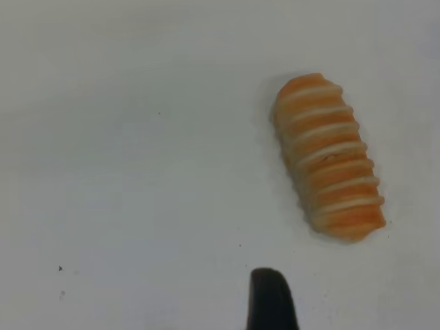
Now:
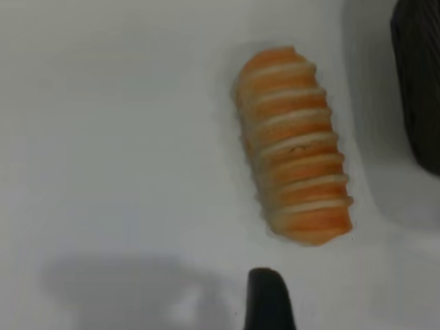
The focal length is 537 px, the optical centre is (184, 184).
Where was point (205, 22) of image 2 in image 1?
[244, 61]
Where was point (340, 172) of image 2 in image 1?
[370, 176]
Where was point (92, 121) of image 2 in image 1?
[153, 148]
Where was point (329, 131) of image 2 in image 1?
[358, 141]
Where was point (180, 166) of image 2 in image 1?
[230, 182]
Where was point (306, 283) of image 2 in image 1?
[349, 276]
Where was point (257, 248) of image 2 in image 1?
[302, 247]
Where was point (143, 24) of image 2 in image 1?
[192, 67]
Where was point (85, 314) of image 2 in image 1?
[156, 309]
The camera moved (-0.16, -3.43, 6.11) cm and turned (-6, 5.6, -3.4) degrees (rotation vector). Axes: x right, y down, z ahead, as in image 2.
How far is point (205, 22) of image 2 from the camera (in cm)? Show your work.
Match in image 1: (244, 61)
Lens distortion: small
Corrected for the turn = (244, 61) rotated by (6, -5.6, 3.4) degrees = (201, 4)
Parallax in y = 4 − 22 = -18 px
Pixels from centre = 4 − 184 = -180 px
Depth = (focal length × move down − pixels from centre × move ahead) / parallax = (537 × (-3.43) − (-180) × 6.11) / (-18) = (-1841.91 − (-1099.8)) / (-18) = -742.11 / (-18) = 41.2 cm
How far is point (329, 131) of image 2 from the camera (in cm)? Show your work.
Match in image 1: (358, 141)
Lens distortion: small
Corrected for the turn = (358, 141) rotated by (6, -5.6, 3.4) degrees = (307, 94)
Parallax in y = 94 − 131 = -37 px
Pixels from centre = 94 − 184 = -90 px
Depth = (focal length × move down − pixels from centre × move ahead) / parallax = (537 × (-3.43) − (-90) × 6.11) / (-37) = (-1841.91 − (-549.9)) / (-37) = -1292.01 / (-37) = 34.9 cm
